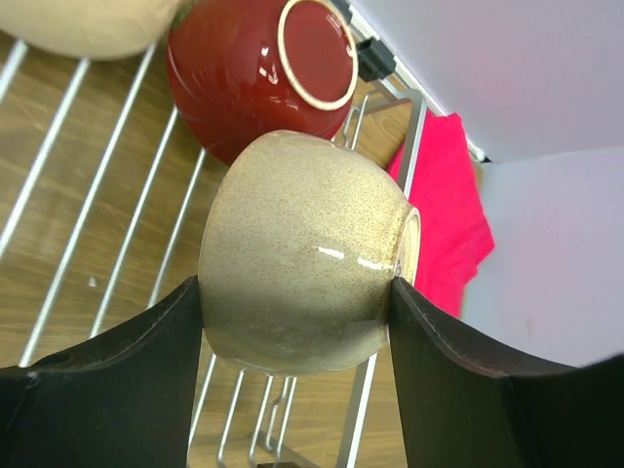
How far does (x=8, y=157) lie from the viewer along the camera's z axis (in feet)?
0.650

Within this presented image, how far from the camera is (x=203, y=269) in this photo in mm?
135

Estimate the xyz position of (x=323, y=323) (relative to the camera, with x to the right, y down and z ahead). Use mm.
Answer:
(3, 29, 129)

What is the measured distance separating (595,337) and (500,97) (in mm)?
325

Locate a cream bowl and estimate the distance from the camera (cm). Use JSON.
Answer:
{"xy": [88, 24], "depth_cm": 16.3}

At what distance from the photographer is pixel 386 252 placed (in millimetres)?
134

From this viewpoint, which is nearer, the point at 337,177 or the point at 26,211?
the point at 337,177

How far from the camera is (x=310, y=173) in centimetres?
13.8

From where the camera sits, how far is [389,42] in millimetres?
435

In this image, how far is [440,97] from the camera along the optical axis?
50.9 cm

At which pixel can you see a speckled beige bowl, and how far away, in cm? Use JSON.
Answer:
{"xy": [302, 253], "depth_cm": 12.7}

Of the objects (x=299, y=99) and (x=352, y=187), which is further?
(x=299, y=99)

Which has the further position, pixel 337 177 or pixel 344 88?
pixel 344 88

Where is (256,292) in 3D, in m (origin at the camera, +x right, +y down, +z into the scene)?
(-0.019, 0.019, 0.129)

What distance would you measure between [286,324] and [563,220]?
553mm

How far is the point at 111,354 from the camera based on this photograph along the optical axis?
0.079 metres

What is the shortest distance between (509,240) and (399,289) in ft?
1.750

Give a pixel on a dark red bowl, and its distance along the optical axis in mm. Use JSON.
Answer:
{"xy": [263, 78], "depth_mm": 190}

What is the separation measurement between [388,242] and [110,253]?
18.0 centimetres

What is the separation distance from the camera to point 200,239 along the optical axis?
27.3 centimetres
